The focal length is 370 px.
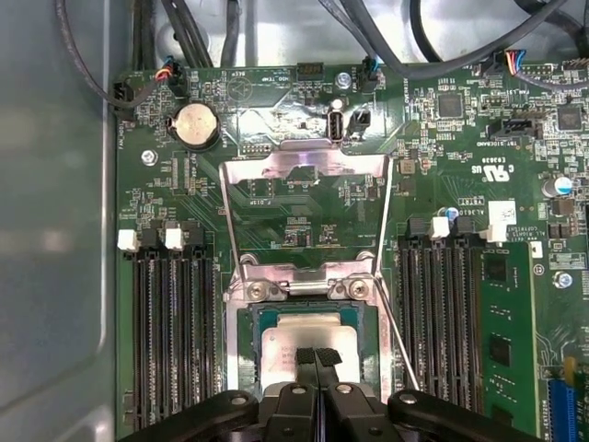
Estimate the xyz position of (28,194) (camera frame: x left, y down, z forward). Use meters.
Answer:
(0.088, -0.010, 0.121)

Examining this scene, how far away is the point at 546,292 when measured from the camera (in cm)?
17.1

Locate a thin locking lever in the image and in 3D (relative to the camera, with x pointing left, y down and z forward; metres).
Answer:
(398,333), at (-0.049, 0.050, 0.169)

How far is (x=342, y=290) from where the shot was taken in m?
0.17

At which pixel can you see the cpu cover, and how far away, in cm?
(304, 168), 17.5 cm

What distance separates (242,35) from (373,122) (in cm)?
8.6

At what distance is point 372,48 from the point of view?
0.15m

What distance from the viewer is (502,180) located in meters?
0.17

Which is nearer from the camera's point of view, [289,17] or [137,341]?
[137,341]

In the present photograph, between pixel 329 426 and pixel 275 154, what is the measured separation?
113mm

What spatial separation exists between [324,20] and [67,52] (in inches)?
4.91

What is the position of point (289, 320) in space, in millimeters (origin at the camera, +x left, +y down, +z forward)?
(1, 43, 164)

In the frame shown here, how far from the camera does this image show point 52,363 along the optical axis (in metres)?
0.13

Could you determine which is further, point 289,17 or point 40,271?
point 289,17

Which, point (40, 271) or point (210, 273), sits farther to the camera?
point (210, 273)

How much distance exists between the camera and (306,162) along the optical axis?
17.4cm

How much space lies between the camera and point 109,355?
16.7 cm

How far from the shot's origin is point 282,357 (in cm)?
16.2

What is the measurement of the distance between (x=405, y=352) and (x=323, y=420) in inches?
2.86
